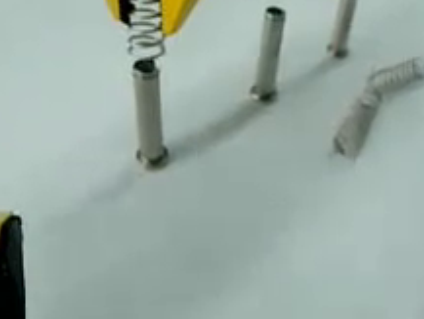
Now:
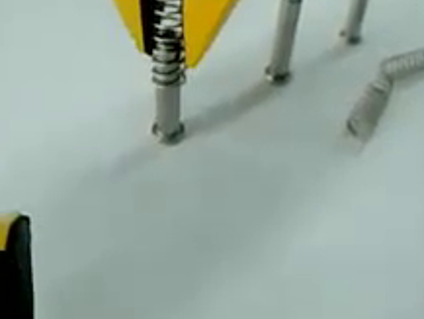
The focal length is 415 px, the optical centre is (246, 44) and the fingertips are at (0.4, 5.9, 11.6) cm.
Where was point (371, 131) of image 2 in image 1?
[359, 147]
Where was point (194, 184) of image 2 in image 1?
[182, 206]
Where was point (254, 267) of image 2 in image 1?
[244, 288]
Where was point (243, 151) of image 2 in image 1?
[230, 172]
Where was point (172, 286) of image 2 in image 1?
[162, 307]
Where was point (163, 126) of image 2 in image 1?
[146, 151]
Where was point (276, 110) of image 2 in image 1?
[262, 129]
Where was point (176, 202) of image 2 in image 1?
[163, 226]
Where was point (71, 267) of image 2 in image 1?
[61, 286]
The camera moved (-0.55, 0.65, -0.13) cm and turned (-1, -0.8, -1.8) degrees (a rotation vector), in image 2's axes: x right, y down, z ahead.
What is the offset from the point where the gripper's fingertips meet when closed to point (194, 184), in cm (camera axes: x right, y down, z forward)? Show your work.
In image 1: (182, 206)
Lens distortion: too large to triangulate
Depth ≈ 18.0 cm
Right of the camera ≈ -2.4 cm
Down from the camera ≈ 6.4 cm
Offset = (right, down, depth) − fingertips = (-2.4, 6.4, 18.0) − (0.4, 5.9, 11.6) = (-2.8, 0.5, 6.4) cm
Would the fingertips close on that exact spot? no
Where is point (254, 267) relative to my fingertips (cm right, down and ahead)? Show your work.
In image 1: (244, 288)
Lens distortion: too large to triangulate
Depth ≈ 14.8 cm
Right of the camera ≈ 0.3 cm
Down from the camera ≈ 8.8 cm
Offset = (right, down, depth) − fingertips = (0.3, 8.8, 14.8) − (0.4, 5.9, 11.6) = (-0.1, 2.9, 3.2) cm
Would the fingertips close on that exact spot? no
